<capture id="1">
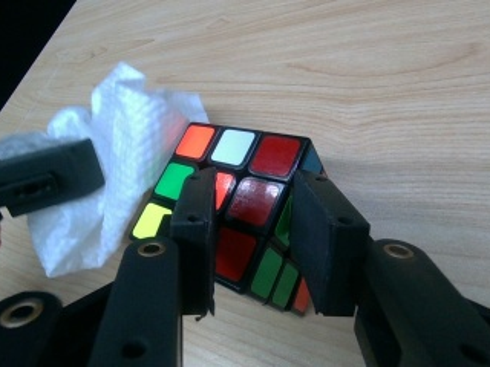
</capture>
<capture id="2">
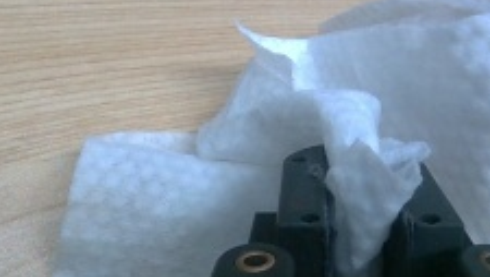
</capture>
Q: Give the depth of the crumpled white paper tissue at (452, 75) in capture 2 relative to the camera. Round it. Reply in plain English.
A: I'd estimate 3 inches.
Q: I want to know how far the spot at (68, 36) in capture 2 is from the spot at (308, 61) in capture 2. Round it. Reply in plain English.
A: The distance is about 3 inches.
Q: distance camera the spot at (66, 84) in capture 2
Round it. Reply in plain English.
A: It's about 5 inches away.
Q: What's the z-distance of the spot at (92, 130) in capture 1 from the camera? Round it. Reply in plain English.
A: 5 inches, roughly.
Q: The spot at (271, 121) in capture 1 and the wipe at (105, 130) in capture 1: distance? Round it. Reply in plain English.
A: I get 4 inches.
